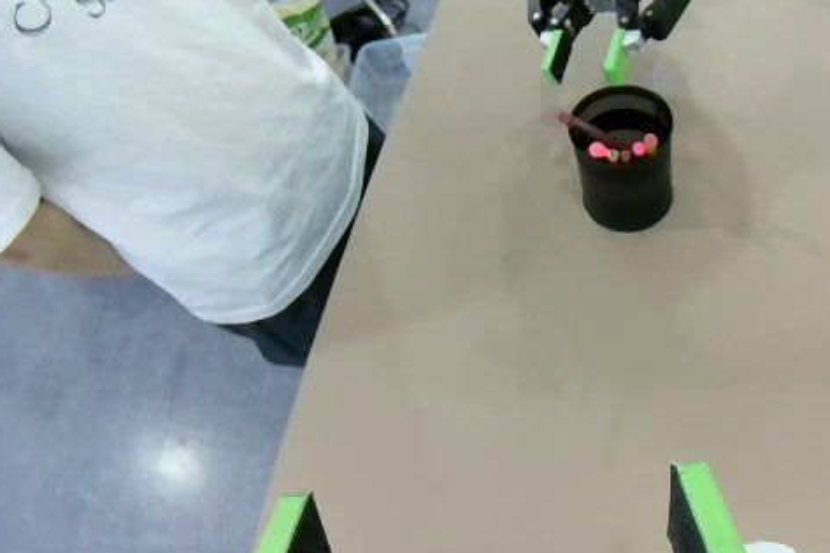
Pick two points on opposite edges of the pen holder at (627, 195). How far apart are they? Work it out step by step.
Real size ≈ 12.4 cm
Opposite edges: (622, 86), (622, 230)
Apparent size = 230 - 86 = 144 px
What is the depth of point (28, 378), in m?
1.984
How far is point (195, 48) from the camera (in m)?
0.536
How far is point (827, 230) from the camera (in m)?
0.505
